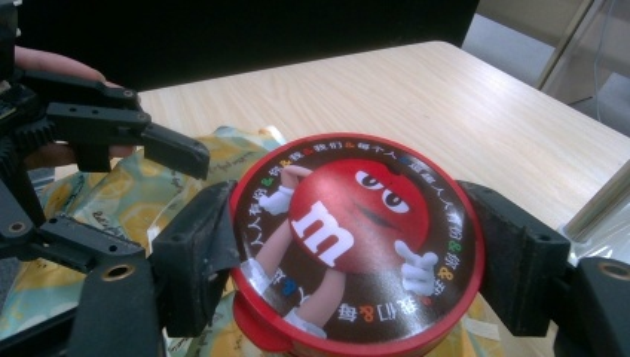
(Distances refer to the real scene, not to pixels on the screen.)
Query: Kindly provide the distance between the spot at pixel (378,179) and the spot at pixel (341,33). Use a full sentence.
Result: The spot at pixel (378,179) and the spot at pixel (341,33) are 1111 millimeters apart.
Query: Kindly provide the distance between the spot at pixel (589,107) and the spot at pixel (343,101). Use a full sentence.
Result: The spot at pixel (589,107) and the spot at pixel (343,101) are 1679 millimeters apart.
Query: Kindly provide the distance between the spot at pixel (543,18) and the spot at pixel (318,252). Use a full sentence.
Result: The spot at pixel (543,18) and the spot at pixel (318,252) are 1742 millimeters apart.
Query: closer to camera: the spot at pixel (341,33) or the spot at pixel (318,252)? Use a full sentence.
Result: Out of the spot at pixel (341,33) and the spot at pixel (318,252), closest to the camera is the spot at pixel (318,252).
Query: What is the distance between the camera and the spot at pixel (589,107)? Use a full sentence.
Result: The picture puts the spot at pixel (589,107) at a depth of 1501 millimeters.
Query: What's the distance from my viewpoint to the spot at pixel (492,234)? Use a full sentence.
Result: The range from the camera to the spot at pixel (492,234) is 79 millimeters.
